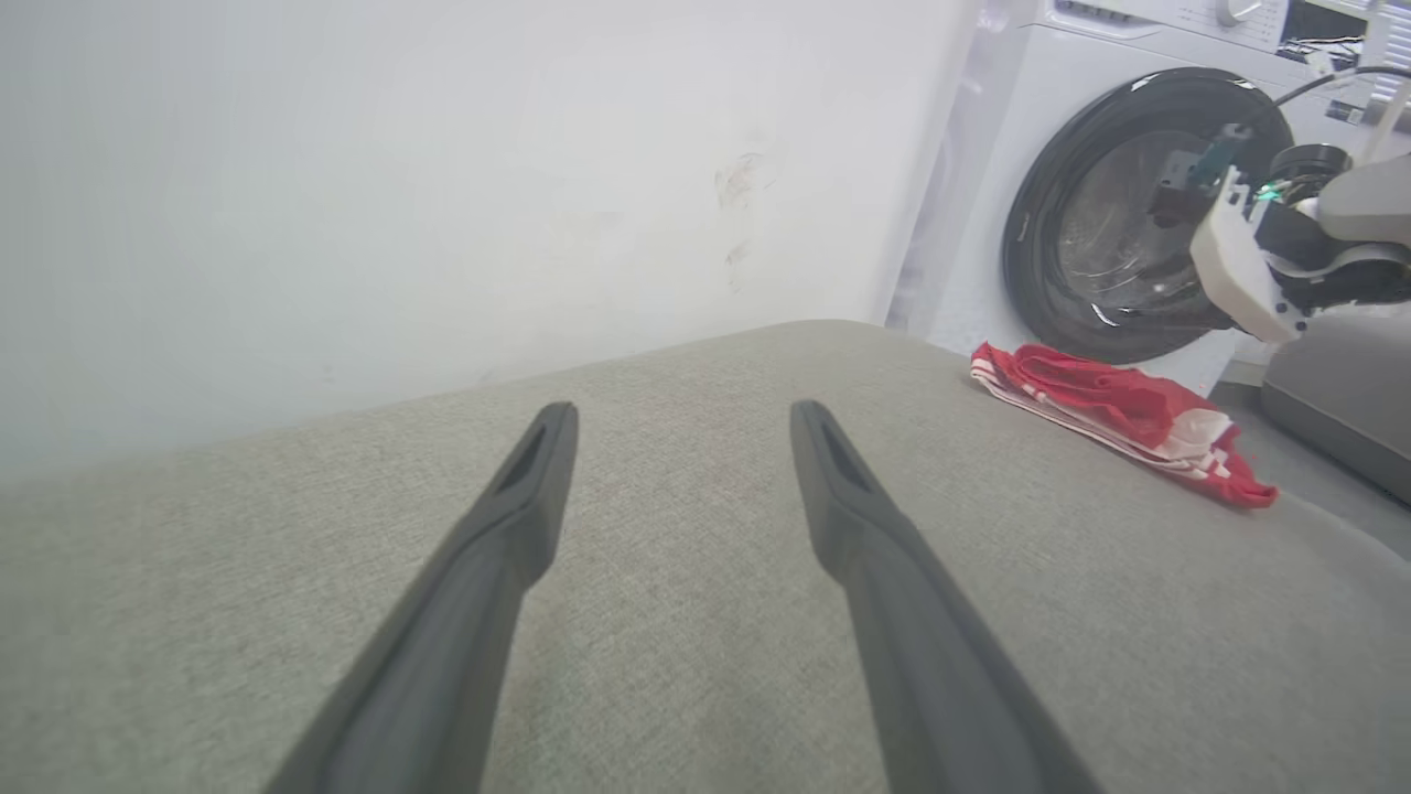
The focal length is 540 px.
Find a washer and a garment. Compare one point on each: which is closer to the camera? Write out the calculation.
Washer: at (969, 255), depth ≈ 86.2 cm
Garment: at (1112, 415), depth ≈ 36.6 cm
Depths: 36.6 < 86.2
Answer: garment
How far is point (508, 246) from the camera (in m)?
0.504
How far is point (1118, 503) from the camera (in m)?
0.304
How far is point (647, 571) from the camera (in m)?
0.197
